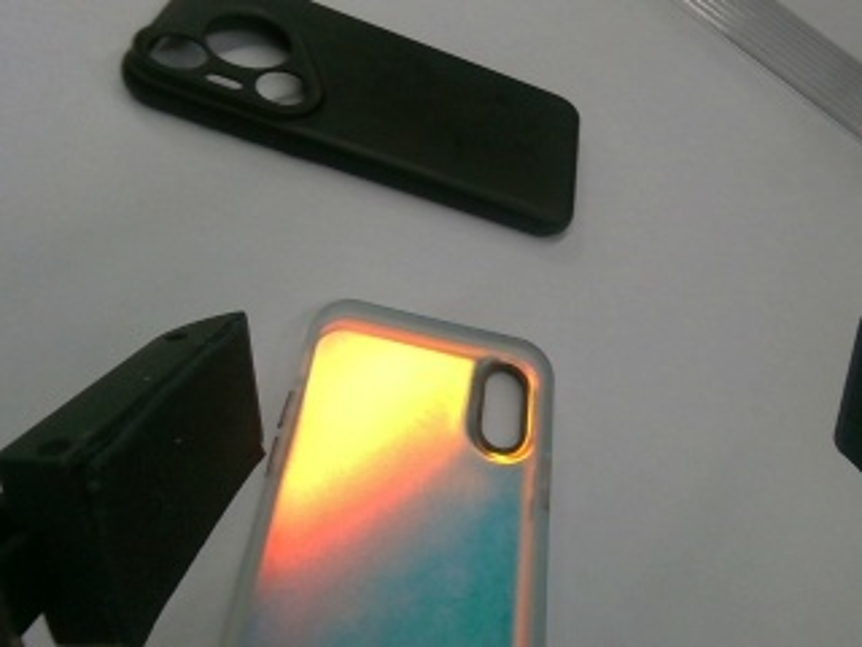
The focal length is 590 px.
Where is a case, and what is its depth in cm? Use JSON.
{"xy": [413, 500], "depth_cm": 16.0}
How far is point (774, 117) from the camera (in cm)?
32.6
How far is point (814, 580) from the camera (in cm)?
18.6
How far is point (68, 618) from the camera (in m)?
0.061
